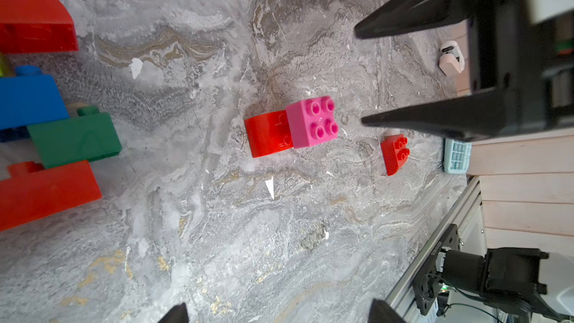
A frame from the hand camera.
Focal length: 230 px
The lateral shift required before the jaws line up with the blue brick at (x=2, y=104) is 0.116 meters to the left.
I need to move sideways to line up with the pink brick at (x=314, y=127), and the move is 0.025 meters to the right.
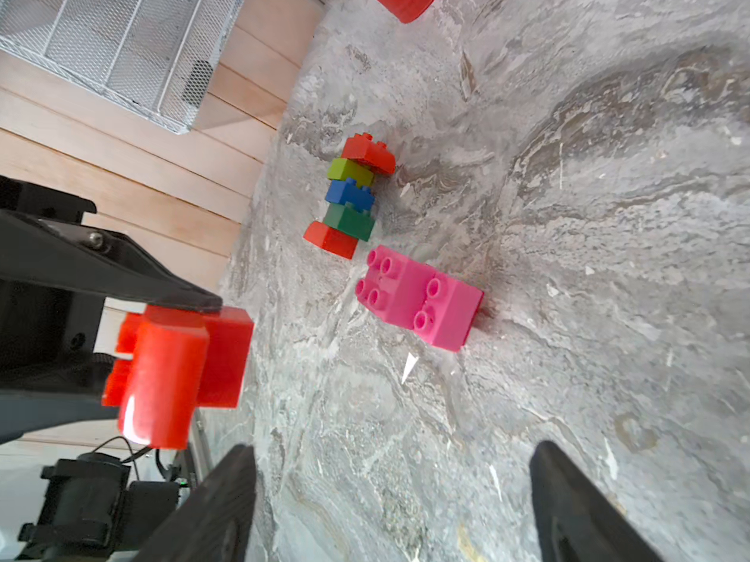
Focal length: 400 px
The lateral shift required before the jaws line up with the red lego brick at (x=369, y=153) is 0.026 meters to the left.
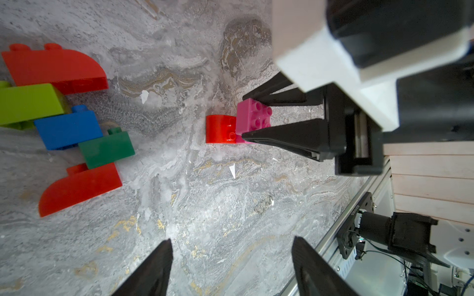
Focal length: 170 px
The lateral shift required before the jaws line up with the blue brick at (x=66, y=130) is 0.113 meters to the left.
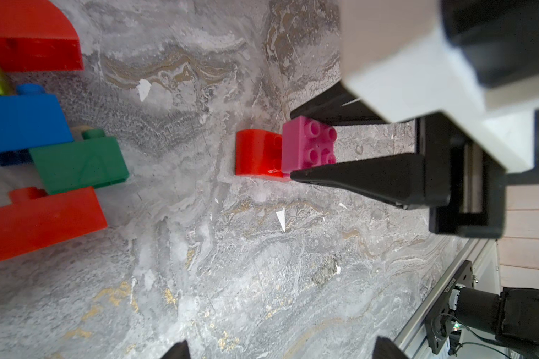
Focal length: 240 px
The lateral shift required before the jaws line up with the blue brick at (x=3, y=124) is 0.109 meters to the left.
